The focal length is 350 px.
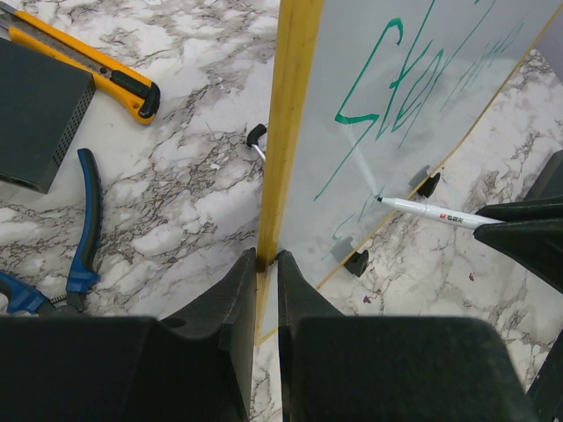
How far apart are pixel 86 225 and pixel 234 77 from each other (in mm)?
201

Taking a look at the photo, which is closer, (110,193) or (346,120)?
(346,120)

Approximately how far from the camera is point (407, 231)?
1.260 feet

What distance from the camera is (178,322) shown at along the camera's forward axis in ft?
0.24

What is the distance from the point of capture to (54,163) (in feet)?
0.84

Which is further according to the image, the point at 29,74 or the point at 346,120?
the point at 29,74

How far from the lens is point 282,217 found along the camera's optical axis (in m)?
0.12

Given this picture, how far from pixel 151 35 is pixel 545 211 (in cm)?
35.6

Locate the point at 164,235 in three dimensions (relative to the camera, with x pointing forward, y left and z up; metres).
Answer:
(0.284, 0.098, -0.016)

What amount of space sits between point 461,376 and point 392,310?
0.34 meters

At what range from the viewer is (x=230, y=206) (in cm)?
31.2

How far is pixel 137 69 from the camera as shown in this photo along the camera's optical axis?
1.026ft

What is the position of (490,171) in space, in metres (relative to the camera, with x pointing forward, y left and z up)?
(0.467, -0.282, 0.059)

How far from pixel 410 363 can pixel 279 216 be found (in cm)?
8.5

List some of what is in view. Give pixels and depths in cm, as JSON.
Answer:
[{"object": "black box", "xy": [35, 109], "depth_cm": 25.1}, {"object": "yellow utility knife", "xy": [89, 66], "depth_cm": 28.2}]

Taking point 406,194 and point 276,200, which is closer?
point 276,200

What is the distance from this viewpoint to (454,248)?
404 mm

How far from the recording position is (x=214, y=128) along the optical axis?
326 mm
